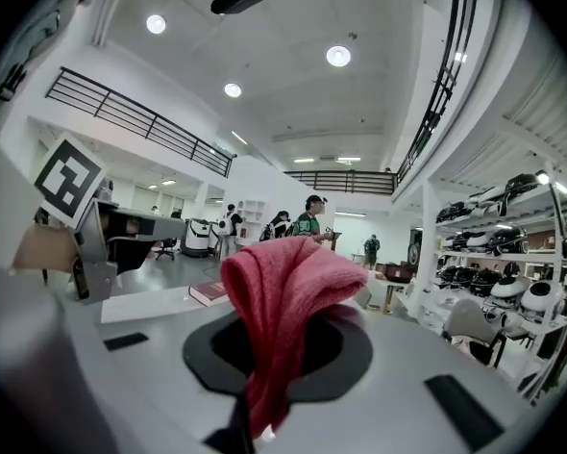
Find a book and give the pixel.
(209, 291)
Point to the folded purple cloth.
No folded purple cloth in view, so I can't say.
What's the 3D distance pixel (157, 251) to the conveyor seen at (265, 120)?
I can't see the conveyor here.
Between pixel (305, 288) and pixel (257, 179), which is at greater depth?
Pixel (257, 179) is deeper.
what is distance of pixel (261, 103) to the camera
I'd estimate 4.28 m.
